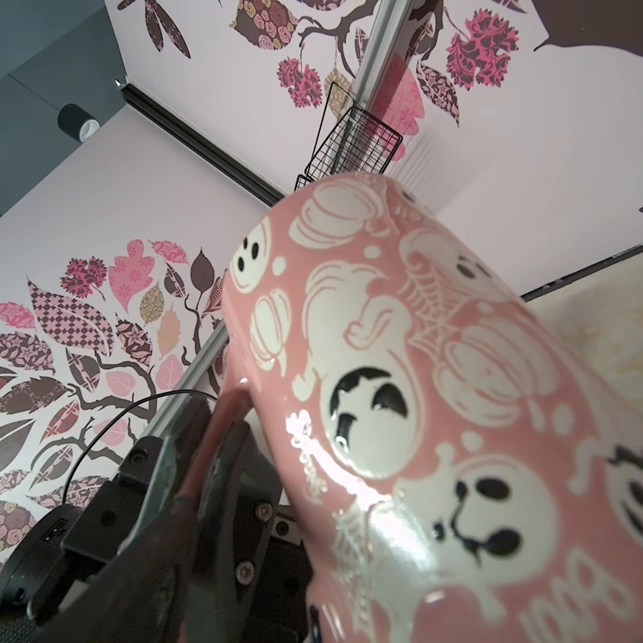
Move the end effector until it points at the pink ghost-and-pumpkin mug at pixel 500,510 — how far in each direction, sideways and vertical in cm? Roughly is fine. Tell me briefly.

Roughly 3 cm to the right and 3 cm up.

